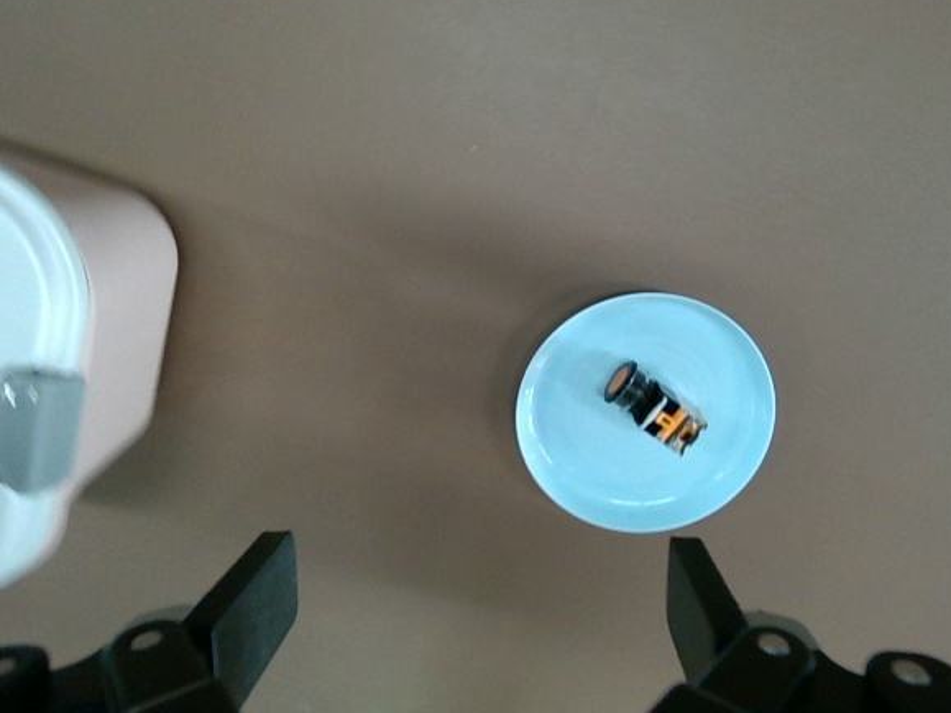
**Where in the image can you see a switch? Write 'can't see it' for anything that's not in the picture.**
(652, 408)

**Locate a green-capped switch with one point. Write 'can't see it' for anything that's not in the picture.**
can't see it

